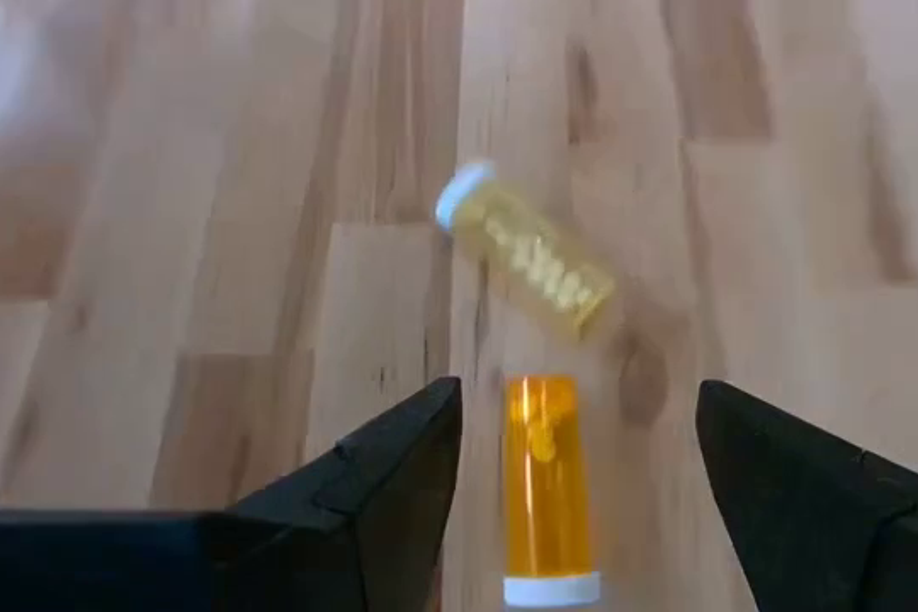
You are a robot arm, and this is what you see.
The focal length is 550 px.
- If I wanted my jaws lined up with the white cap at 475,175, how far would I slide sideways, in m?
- Left: 0.032 m
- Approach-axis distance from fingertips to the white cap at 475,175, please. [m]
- Approximately 0.090 m
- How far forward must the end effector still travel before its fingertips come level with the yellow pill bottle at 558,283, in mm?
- Approximately 91 mm
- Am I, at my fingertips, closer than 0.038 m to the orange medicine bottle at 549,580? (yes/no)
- No
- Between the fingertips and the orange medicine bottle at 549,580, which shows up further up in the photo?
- The fingertips
